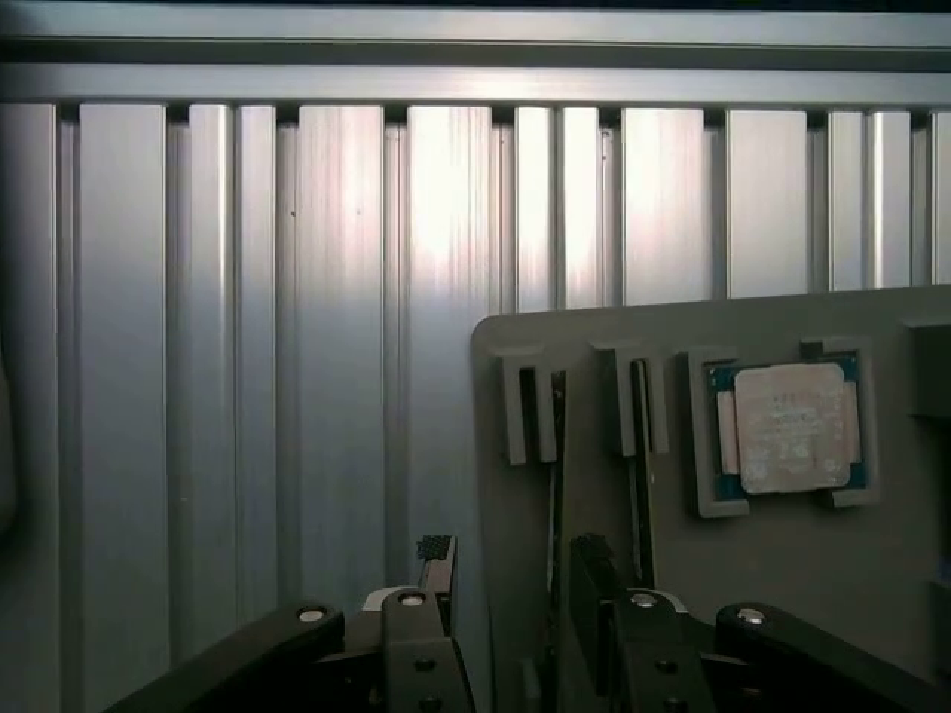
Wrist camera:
Can the hand, opened 5 cm, get around the square silver processor chip at column 788, row 428? Return a boolean. Answer: True
